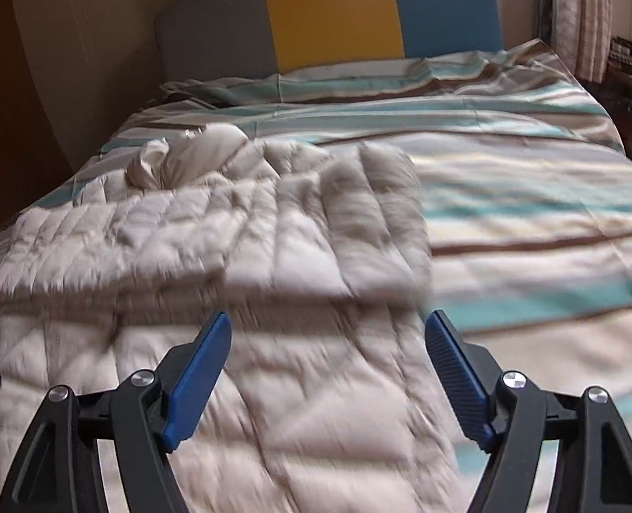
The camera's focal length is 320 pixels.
**Question:** I'd like the distance from the camera to the spot at pixel (468,24). Use cm. Round it. Format: JSON
**Answer:** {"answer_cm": 73}

**Question:** Let me check the distance from the headboard at (326,17) to the coat at (222,277). Use cm. Round it. Format: JSON
**Answer:** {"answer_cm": 87}

**Question:** Which one's further back, the coat at (222,277) or the headboard at (326,17)? Format: JSON
**Answer:** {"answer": "headboard"}

**Question:** Where along the depth axis is the spot at pixel (428,116), counting from the camera? Use cm. Round it. Format: JSON
**Answer:** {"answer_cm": 53}

**Question:** Which is farther from the spot the photo was taken from, the spot at pixel (280,192) or the spot at pixel (160,122)? Format: JSON
**Answer:** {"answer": "spot at pixel (160,122)"}

**Question:** Checking: how far is the spot at pixel (301,178) from my camera right now? Use cm. Round it. Format: JSON
**Answer:** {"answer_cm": 29}

